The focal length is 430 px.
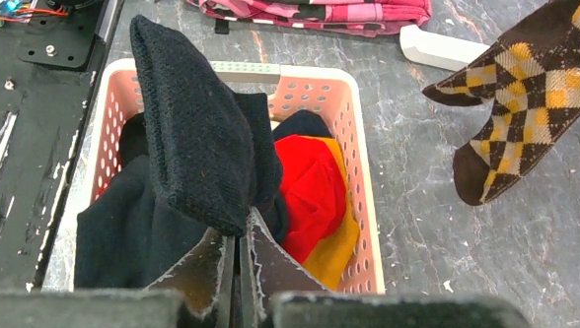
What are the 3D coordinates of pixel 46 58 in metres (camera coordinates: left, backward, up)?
(0.245, -0.404, 0.106)

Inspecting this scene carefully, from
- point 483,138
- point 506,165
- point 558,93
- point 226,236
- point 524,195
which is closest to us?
point 226,236

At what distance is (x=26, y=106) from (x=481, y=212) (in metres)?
0.456

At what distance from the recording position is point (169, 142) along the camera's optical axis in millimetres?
92

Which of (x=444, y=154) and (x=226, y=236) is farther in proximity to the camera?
(x=444, y=154)

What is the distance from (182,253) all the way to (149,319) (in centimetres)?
26.9

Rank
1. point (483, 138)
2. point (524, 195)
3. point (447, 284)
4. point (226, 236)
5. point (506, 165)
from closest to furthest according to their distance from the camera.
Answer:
point (226, 236) → point (506, 165) → point (483, 138) → point (447, 284) → point (524, 195)

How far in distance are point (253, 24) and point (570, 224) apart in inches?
15.15

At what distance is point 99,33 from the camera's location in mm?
436

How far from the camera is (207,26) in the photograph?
18.44 inches

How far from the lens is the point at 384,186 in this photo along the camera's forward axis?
0.428 meters

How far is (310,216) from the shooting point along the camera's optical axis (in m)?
0.321

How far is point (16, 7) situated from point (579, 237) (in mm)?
618

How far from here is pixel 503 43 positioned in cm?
32.0

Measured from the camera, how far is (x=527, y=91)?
0.314 meters

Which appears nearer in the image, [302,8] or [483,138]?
[483,138]

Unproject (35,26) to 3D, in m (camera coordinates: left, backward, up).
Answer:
(0.265, -0.415, 0.144)

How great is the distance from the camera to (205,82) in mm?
110

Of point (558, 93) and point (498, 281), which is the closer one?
point (558, 93)

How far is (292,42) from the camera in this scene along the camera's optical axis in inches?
18.89

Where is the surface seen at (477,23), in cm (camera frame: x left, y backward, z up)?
(-22.5, -54.2, 17.1)

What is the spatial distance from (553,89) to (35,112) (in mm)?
426

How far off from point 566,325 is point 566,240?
81mm
